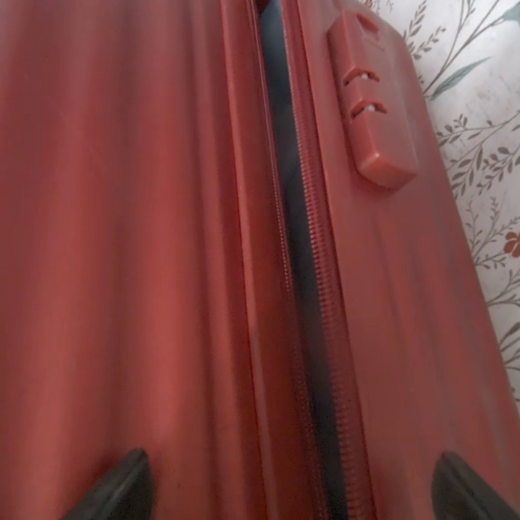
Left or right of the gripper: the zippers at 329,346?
right
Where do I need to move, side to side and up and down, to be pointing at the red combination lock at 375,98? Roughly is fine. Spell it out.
right: thirty-two millimetres / up: eighty-three millimetres
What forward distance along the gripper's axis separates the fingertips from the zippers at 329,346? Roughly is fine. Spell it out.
twenty-eight millimetres
